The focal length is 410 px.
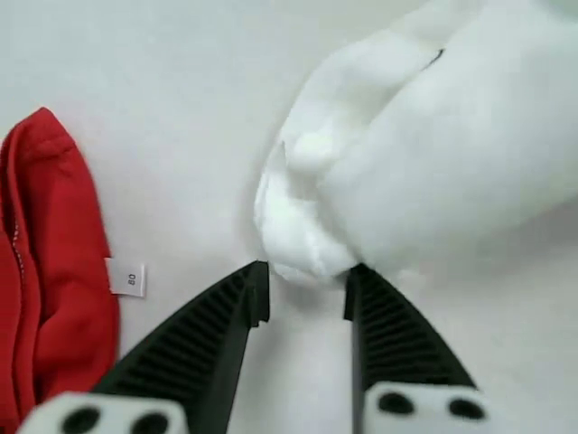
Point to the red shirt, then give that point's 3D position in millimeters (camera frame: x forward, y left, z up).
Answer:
(45, 271), at (172, 102, -22)

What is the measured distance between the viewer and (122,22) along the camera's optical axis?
162mm

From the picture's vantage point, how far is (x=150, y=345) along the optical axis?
92mm

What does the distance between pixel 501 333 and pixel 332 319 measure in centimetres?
5.6

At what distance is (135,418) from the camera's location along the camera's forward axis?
0.227 feet

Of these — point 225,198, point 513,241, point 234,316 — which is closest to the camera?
point 234,316

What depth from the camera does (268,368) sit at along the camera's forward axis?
16.1 cm

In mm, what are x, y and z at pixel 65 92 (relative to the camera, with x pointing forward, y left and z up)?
(173, 94, 53)

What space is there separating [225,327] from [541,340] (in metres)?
0.103

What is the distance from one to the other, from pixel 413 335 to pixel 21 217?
15.5cm

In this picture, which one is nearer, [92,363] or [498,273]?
[498,273]

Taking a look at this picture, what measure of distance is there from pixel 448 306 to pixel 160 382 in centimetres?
9.8

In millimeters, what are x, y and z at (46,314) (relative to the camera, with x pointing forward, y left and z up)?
(176, 104, -41)

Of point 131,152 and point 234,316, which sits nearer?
point 234,316

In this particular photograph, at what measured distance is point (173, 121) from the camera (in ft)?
0.527

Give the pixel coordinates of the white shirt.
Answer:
[424,153]

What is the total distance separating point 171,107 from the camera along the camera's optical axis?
0.160 m

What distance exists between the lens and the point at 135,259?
0.172 m

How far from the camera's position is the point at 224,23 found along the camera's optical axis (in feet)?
0.494
